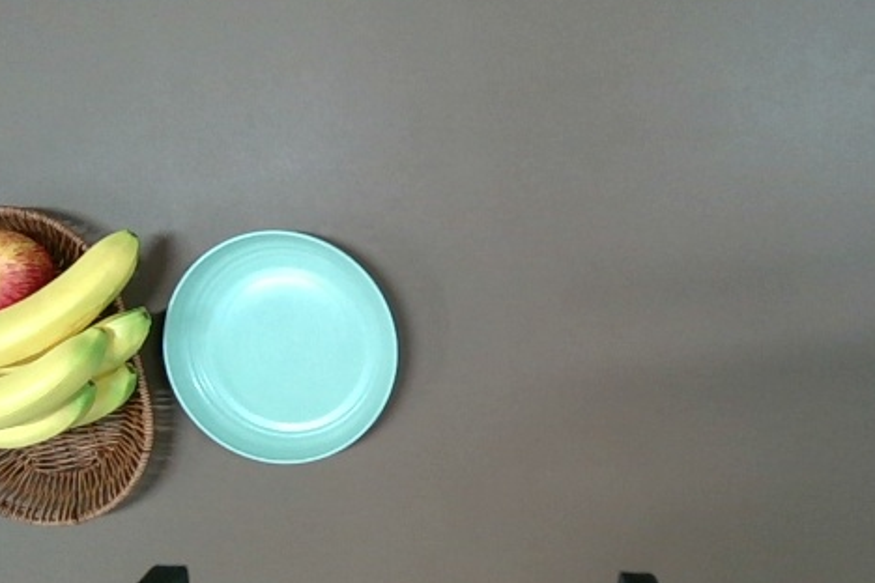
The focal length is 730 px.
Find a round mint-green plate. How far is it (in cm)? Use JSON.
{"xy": [279, 326], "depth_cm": 62.1}
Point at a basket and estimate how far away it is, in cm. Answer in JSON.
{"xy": [75, 475], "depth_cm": 64.6}
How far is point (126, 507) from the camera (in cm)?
66.4
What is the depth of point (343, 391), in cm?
62.6
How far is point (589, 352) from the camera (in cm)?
61.7
